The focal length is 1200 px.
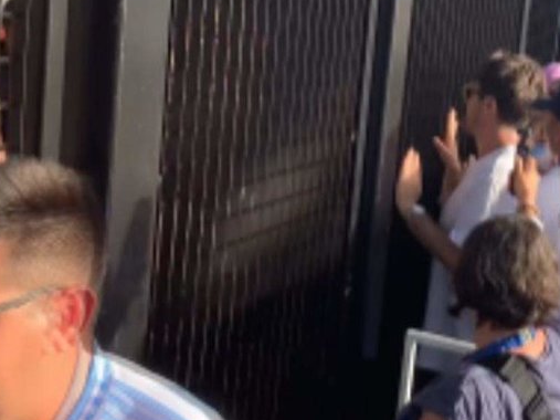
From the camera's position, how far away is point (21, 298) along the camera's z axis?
6.65 ft

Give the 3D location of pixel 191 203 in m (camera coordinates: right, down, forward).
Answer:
(-0.23, -0.02, 3.19)

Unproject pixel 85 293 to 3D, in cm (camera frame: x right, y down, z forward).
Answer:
(-34, 14, 213)

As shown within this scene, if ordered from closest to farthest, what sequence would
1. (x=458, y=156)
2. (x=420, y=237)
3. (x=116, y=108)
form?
(x=116, y=108) → (x=420, y=237) → (x=458, y=156)

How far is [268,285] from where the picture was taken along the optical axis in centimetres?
382

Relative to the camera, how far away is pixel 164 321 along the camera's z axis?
3.15m

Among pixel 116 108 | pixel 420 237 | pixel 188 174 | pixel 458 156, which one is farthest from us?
pixel 458 156

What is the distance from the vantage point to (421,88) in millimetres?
5176

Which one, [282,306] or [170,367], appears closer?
[170,367]

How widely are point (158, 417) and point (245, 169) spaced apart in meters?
1.58

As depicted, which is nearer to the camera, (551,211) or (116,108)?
(116,108)

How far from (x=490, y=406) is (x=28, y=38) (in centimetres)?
147

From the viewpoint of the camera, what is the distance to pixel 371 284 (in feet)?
15.5

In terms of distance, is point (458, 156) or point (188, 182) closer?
point (188, 182)

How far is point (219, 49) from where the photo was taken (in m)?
3.20

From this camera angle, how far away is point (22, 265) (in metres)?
2.05

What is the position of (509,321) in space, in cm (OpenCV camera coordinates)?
(63, 30, 327)

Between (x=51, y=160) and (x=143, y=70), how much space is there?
1.09ft

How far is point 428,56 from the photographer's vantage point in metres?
5.15

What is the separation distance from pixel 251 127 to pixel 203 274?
0.46 m

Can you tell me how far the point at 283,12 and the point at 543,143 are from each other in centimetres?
187

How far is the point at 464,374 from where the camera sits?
122 inches

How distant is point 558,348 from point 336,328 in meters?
1.24
